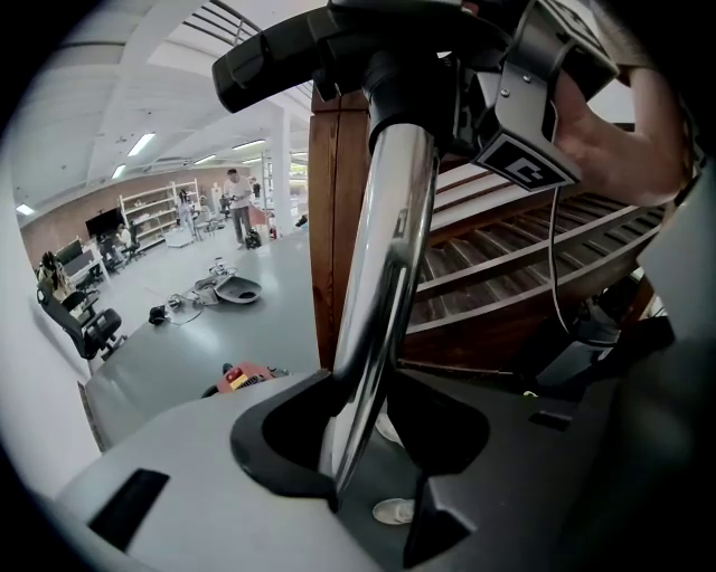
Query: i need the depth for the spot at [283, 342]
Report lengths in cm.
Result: The depth is 107.8 centimetres.
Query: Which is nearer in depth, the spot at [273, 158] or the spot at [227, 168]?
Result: The spot at [273, 158] is nearer the lens.
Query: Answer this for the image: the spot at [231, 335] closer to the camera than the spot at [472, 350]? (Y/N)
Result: N
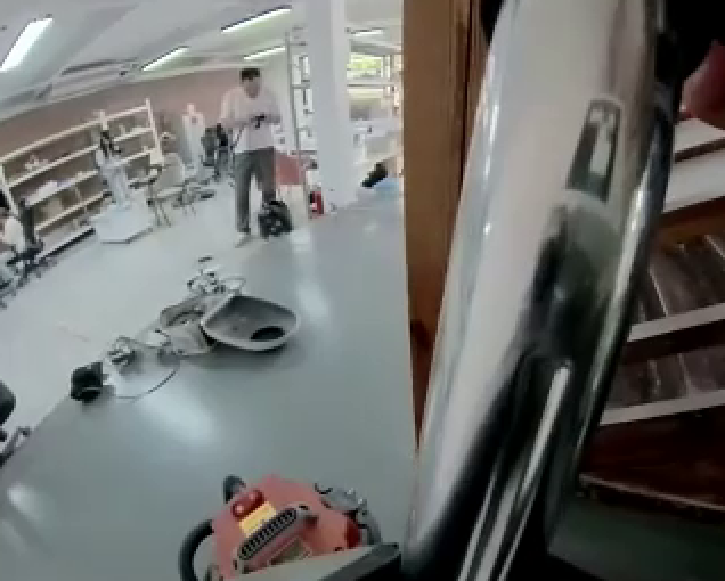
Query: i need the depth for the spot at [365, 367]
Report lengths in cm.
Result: The depth is 137.7 centimetres.
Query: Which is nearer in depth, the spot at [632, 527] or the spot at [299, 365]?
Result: The spot at [632, 527] is nearer the lens.
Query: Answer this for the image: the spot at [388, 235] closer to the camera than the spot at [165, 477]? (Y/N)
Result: N
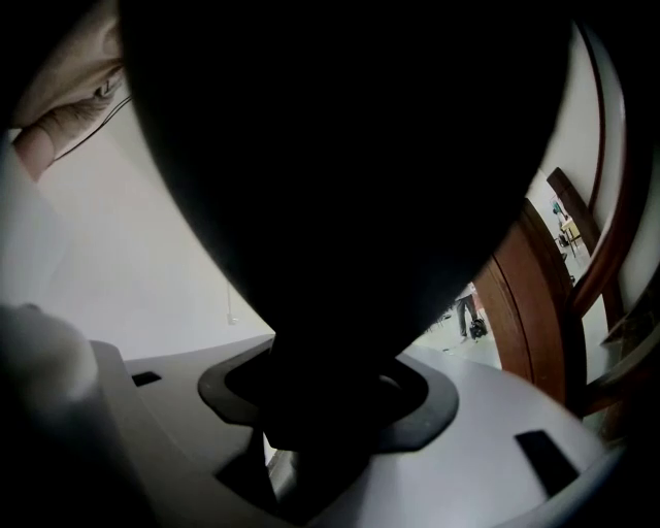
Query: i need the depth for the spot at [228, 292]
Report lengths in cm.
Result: The depth is 128.1 centimetres.
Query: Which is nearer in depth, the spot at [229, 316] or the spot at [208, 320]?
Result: The spot at [208, 320] is nearer the lens.
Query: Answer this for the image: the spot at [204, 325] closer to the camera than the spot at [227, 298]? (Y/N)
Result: Y
